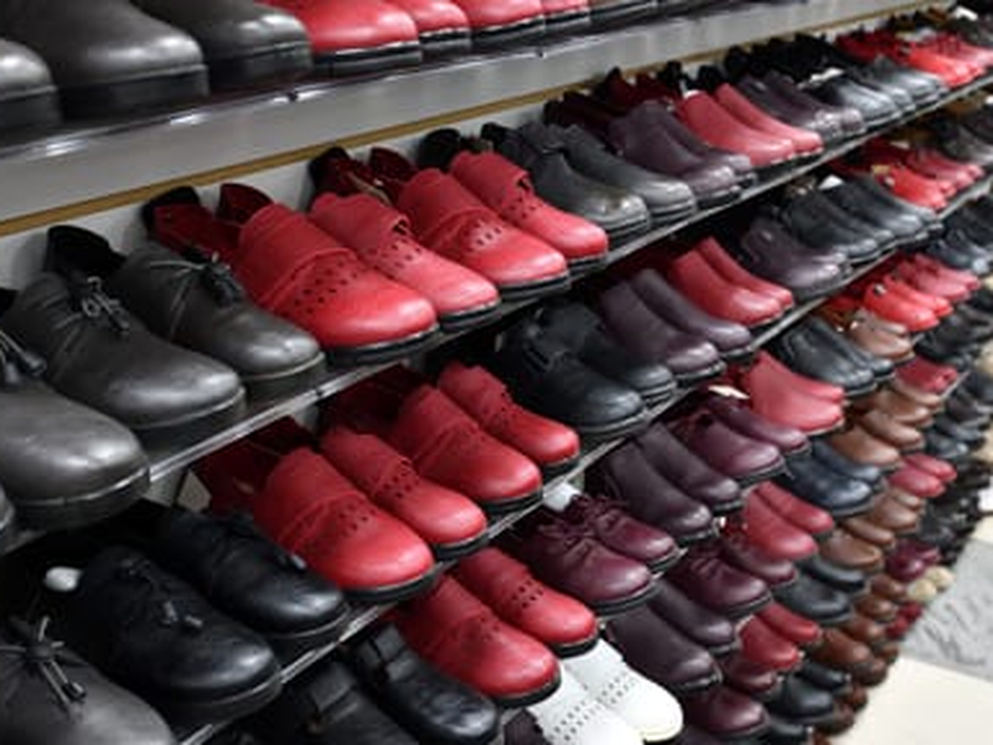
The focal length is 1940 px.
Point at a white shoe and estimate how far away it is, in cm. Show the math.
Location: (627, 694)
Endpoints: (577, 655), (678, 733)
Size in the image = √((678 − 577)² + (733 − 655)²) = 128 px
Real size ≈ 12.9 cm
Depth = focal length × real size / size in the image = 1940 × 12.9 / 128 = 195.5 cm
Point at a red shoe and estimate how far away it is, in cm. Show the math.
Location: (319, 518)
Endpoints: (213, 453), (427, 583)
Size in the image = √((427 − 213)² + (583 − 453)²) = 250 px
Real size ≈ 20.3 cm
Depth = focal length × real size / size in the image = 1940 × 20.3 / 250 = 157.5 cm
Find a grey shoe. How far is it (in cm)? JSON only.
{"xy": [91, 347], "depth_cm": 133.7}
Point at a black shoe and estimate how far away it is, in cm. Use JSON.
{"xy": [37, 710], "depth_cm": 128.6}
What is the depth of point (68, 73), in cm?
120.3
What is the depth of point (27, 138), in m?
1.200
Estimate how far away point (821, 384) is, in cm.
229.3
